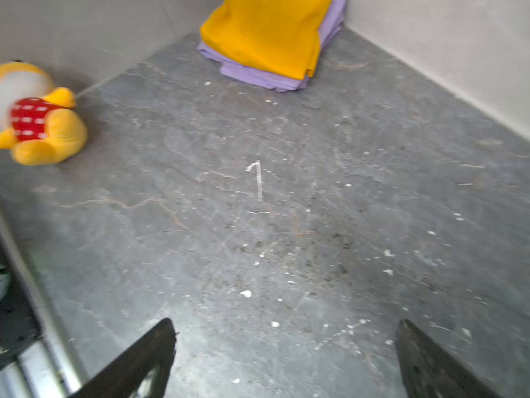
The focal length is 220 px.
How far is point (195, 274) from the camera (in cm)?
31.0
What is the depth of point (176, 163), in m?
0.375
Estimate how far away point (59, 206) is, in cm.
34.5
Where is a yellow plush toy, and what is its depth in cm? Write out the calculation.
Location: (28, 113)
Opposite edges: (26, 63), (38, 164)
Apparent size = √((38 − 26)² + (164 − 63)²) = 102 px
True size ≈ 16.3 cm
Distance from the camera = focal length × true size / apparent size = 220 × 16.3 / 102 = 35.2 cm
